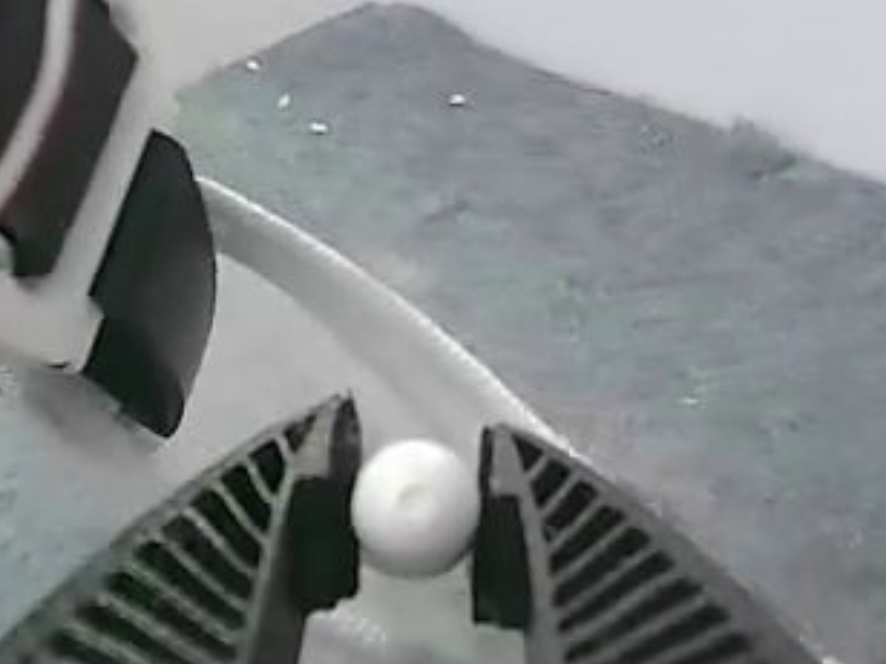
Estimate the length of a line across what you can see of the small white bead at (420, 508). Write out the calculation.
Physical size ≈ 1.2 cm
Edges: (352, 508), (478, 508)
Size in the image = 478 - 352 = 126 px
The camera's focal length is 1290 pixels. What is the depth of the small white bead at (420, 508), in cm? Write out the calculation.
Distance from the camera = focal length · physical size / size in the image = 1290 · 1.2 / 126 = 12.3 cm
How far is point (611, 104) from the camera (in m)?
0.577
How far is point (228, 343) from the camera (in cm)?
45.7
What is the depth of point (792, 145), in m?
0.535
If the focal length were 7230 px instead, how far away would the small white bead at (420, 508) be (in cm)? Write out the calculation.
Distance from the camera = focal length · physical size / size in the image = 7230 · 1.2 / 126 = 68.9 cm
